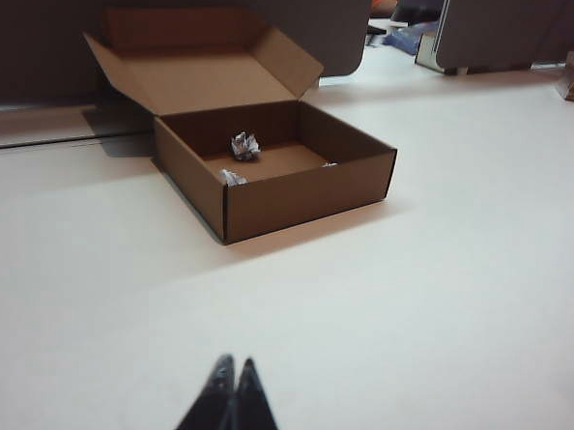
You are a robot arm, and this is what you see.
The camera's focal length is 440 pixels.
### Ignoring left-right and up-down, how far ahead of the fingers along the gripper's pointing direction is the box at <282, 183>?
297 mm

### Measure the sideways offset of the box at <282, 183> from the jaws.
Right: 8 mm

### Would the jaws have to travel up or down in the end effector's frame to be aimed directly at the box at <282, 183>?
Down

